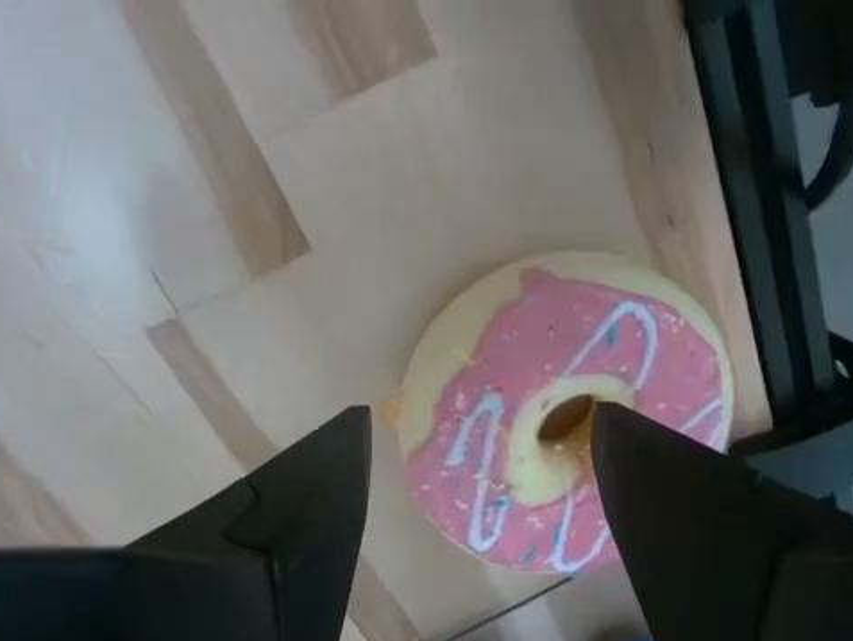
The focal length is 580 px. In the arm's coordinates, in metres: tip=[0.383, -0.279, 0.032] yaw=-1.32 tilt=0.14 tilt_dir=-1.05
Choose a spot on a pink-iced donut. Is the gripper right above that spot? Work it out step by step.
Pink-iced donut: at (573, 328)
Spot straight below the gripper: (476, 401)
Offset right in the image ≈ 0.019 m
Offset up in the image ≈ 0.015 m
Image right, in the arm's axes = (cos(yaw), sin(yaw)) = (cos(-1.32), sin(-1.32)) = (0.248, -0.969)
Image up, in the arm's axes = (-sin(yaw), cos(yaw)) = (0.969, 0.248)
Move = offset right · image right + offset up · image up = 0.019 · (0.248, -0.969) + 0.015 · (0.969, 0.248) = (0.019, -0.015) m
Goal = tip + move = (0.383, -0.279) + (0.019, -0.015) = (0.402, -0.294) m
Distance to move = √(0.019² + (-0.015)²) = 0.024 m
Lined up (within 0.02 m)? 0.024 ≥ 0.02, so no
